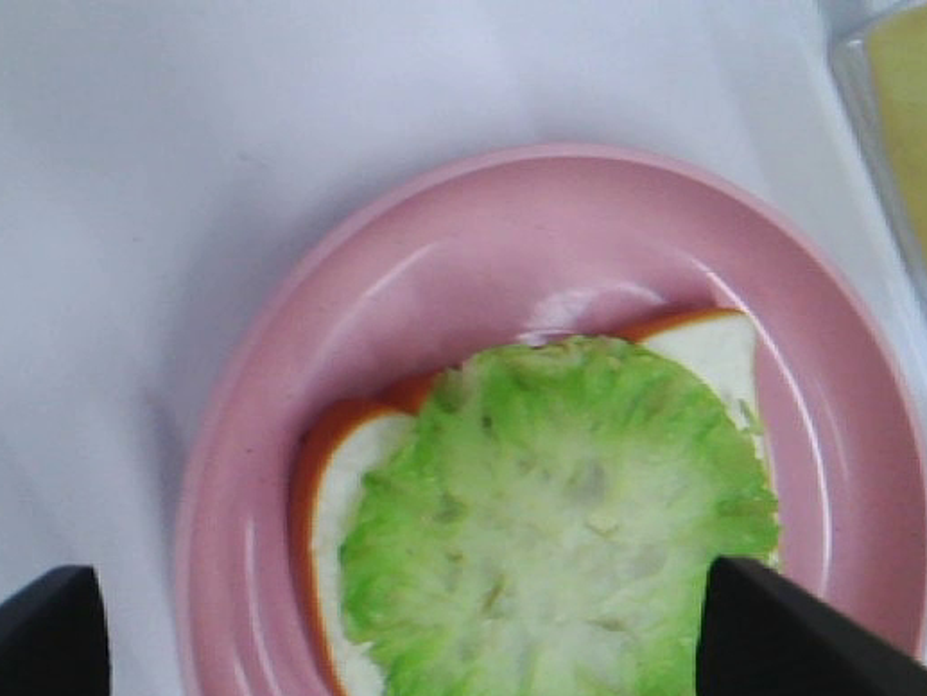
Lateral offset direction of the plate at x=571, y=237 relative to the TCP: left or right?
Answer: right
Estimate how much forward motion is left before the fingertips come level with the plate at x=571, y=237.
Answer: approximately 13.6 cm
